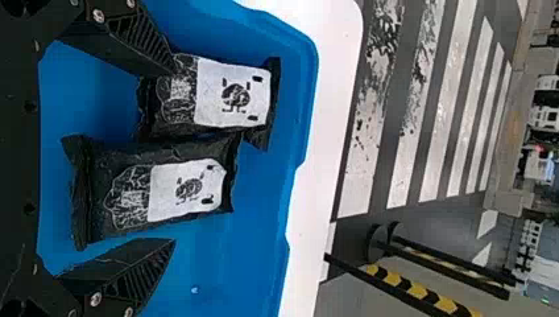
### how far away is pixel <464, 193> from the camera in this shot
roughly 4227 mm

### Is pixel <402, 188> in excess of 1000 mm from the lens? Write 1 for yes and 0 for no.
1

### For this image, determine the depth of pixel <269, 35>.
roughly 235 mm

